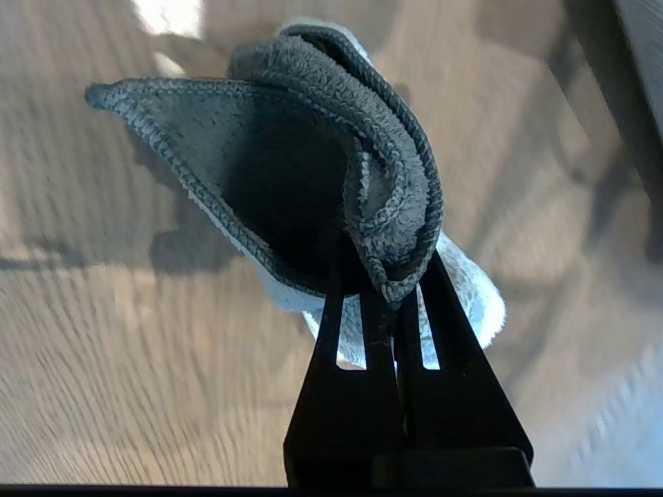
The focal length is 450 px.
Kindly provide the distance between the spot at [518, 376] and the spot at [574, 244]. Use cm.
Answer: 12.3 cm
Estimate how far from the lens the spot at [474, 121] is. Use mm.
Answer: 222 mm
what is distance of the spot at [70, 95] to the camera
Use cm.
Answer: 16.8 cm
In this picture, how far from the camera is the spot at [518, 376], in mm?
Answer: 354 mm
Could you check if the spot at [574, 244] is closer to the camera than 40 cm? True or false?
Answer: True
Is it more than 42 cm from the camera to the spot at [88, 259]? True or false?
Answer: False
